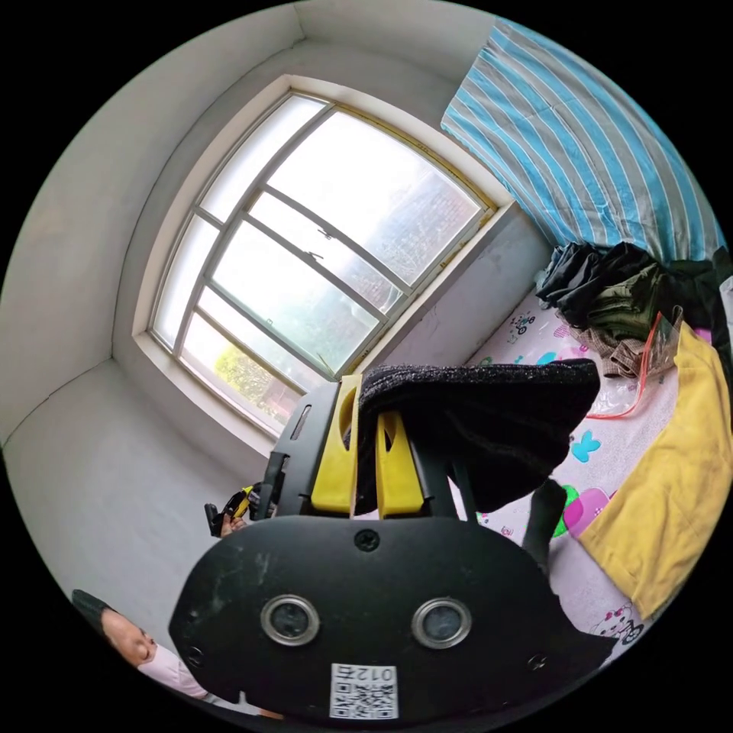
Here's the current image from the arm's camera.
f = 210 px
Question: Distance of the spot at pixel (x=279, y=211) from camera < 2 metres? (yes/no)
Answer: Yes

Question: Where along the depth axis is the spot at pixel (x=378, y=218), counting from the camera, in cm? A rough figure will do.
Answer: ~130 centimetres

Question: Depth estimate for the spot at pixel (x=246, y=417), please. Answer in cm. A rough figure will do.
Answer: ~199 centimetres

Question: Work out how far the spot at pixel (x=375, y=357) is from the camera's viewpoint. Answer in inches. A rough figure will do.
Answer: ~57 inches

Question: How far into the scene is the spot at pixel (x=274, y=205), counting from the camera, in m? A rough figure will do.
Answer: ~1.23 metres

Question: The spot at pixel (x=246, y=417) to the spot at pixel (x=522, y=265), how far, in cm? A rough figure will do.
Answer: ~276 centimetres

